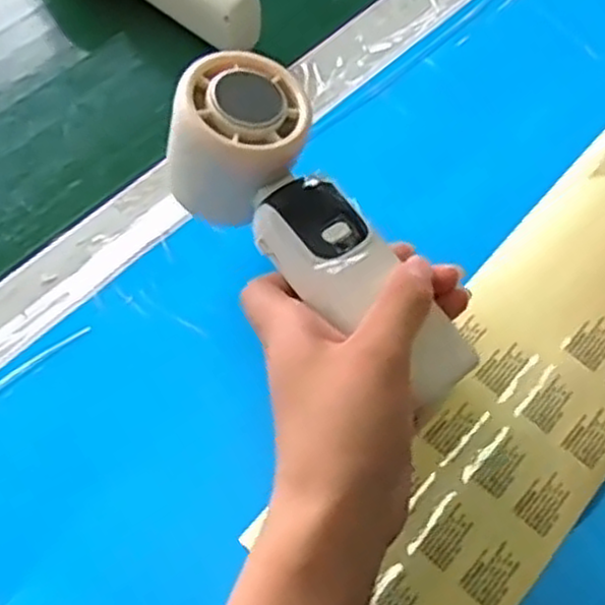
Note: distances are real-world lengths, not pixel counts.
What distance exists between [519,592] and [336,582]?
3.58 inches

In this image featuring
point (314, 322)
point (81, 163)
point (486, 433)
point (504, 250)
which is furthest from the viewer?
point (81, 163)

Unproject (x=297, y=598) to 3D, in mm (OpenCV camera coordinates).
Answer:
(-2, 94, 244)

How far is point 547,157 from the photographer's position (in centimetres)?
42.3

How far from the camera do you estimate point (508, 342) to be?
1.131 feet

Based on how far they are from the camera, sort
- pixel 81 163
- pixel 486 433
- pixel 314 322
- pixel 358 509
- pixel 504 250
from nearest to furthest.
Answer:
pixel 358 509, pixel 314 322, pixel 486 433, pixel 504 250, pixel 81 163

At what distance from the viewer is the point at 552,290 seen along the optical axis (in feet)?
1.15

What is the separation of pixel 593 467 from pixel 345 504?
0.421 ft

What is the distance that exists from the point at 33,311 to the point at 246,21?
7.74 inches

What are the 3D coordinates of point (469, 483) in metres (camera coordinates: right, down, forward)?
(0.069, 0.075, 0.318)

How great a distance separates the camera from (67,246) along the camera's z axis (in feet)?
1.26

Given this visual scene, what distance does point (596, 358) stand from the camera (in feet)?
1.13

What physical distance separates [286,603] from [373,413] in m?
0.07

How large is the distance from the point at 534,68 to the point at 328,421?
274mm

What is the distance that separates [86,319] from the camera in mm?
353

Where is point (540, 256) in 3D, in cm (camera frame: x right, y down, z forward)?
(11.0, -2.1, 35.6)

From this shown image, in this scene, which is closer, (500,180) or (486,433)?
(486,433)

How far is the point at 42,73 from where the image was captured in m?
0.44

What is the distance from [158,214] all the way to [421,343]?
162 millimetres

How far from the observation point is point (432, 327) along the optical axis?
0.31 meters

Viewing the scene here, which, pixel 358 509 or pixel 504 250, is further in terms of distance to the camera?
pixel 504 250

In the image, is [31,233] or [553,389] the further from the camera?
[31,233]

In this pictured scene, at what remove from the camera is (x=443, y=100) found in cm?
42.7
